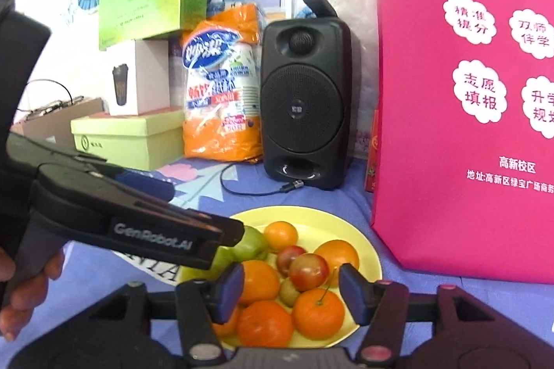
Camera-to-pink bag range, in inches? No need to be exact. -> 9
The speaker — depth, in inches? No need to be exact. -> 13
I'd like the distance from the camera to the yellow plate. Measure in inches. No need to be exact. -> 13
